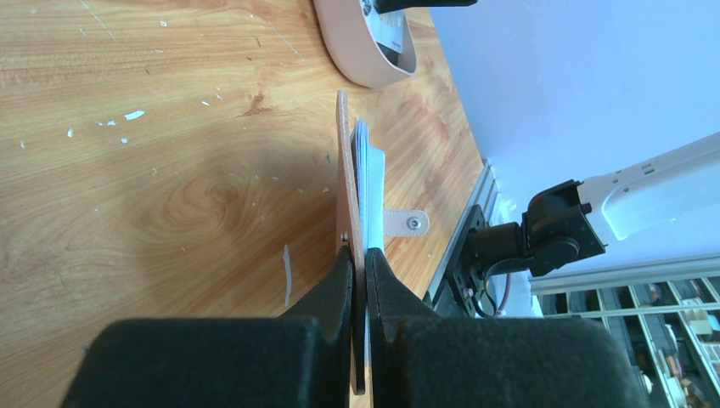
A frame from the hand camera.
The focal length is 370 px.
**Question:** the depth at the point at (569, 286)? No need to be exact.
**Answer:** Close to 75 centimeters.

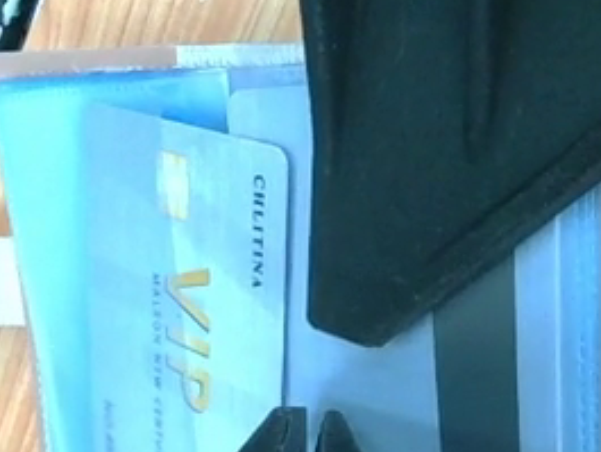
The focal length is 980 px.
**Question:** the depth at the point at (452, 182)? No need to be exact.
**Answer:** Close to 12 centimeters.

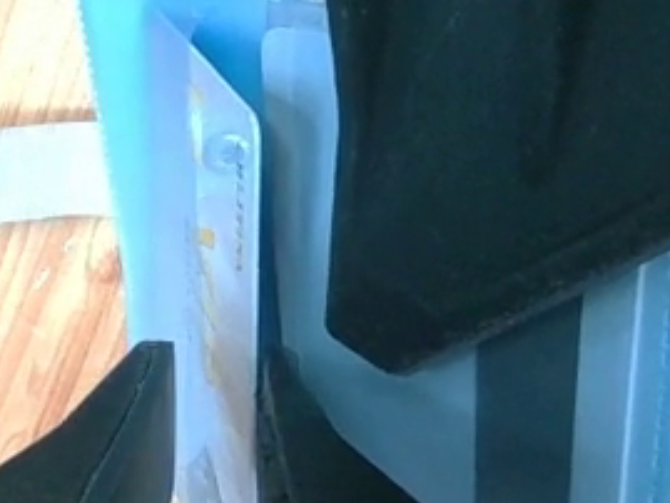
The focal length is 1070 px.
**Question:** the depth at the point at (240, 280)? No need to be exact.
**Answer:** Close to 14 centimeters.

